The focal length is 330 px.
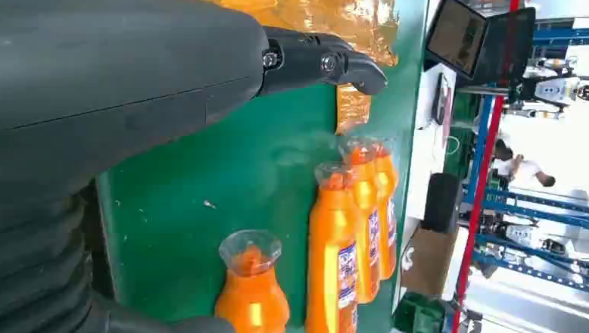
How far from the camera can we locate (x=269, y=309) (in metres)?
0.330

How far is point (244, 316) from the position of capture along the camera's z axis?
32.2 cm

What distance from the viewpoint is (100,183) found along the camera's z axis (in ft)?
0.770

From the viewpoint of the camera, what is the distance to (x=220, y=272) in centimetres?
35.3

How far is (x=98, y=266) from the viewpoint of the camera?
25.4cm

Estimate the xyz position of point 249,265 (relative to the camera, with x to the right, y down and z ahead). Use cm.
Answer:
(-4.5, 9.8, 32.5)

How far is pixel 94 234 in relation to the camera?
247mm

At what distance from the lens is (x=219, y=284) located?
35.5cm

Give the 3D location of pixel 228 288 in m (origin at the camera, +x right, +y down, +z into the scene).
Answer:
(-0.069, 0.127, 0.340)

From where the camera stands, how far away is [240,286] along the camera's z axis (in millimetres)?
327

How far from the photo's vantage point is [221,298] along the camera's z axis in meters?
0.342

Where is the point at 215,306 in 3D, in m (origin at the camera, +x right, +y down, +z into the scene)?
(-0.085, 0.151, 0.350)
